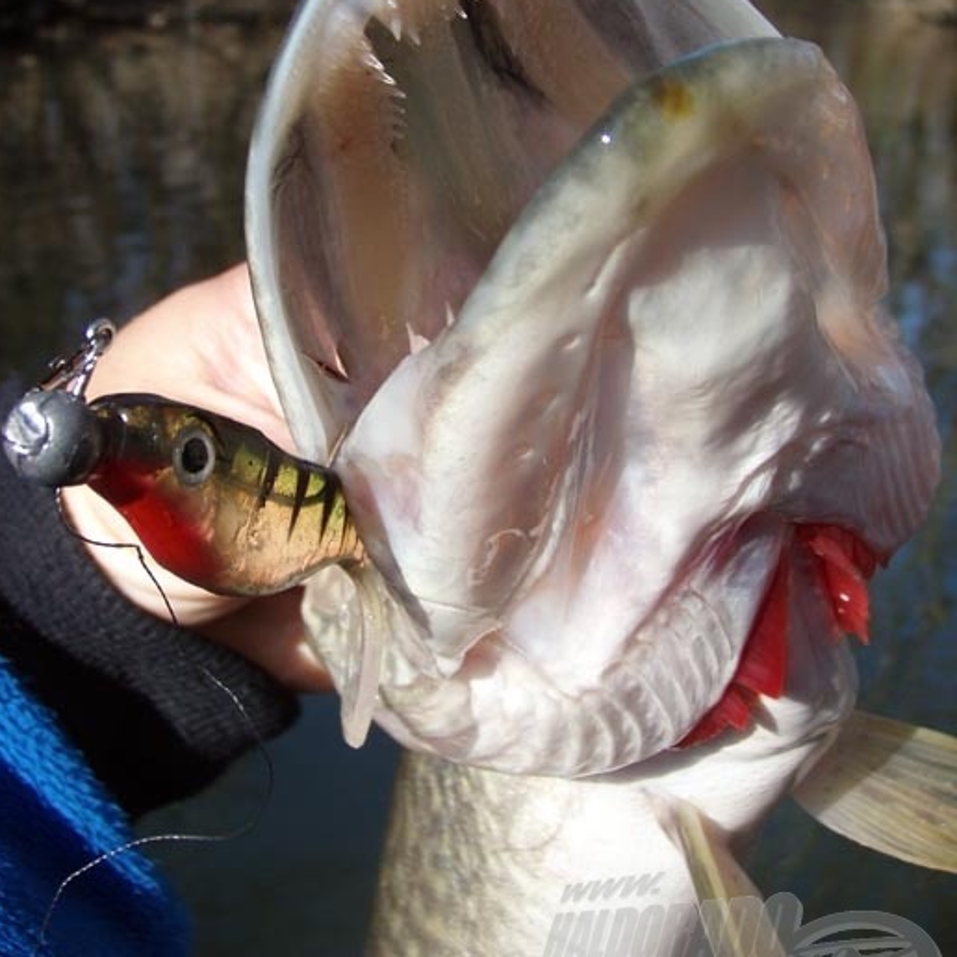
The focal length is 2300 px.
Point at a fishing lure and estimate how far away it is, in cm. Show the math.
Position in the image: (184, 479)
Opposite edges: (25, 397), (355, 564)
Size in pixels = √((355 - 25)² + (564 - 397)²) = 370 px
True size ≈ 7.0 cm
Distance from the camera = focal length × true size / size in pixels = 2300 × 7.0 / 370 = 43.5 cm
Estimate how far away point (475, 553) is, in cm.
47.2
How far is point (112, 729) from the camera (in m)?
0.637
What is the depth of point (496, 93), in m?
0.515
